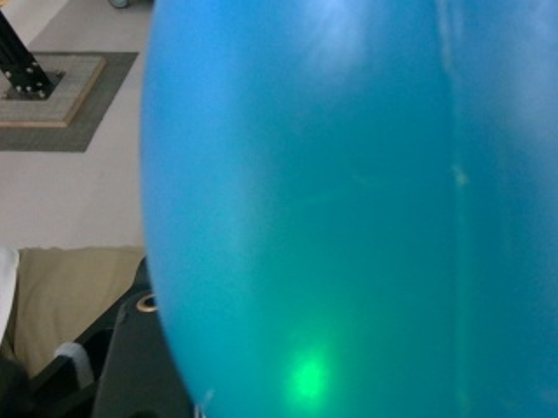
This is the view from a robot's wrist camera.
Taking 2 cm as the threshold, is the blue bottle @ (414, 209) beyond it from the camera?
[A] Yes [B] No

[A] Yes

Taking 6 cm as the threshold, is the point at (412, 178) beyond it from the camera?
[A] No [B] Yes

[A] No

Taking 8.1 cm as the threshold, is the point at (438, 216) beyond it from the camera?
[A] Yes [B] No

[B] No

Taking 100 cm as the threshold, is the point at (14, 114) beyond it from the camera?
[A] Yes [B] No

[A] Yes

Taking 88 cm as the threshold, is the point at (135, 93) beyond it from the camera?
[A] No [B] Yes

[B] Yes

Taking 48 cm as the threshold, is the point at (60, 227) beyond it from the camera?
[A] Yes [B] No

[A] Yes

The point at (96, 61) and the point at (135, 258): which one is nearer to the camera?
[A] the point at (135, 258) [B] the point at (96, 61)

[A] the point at (135, 258)

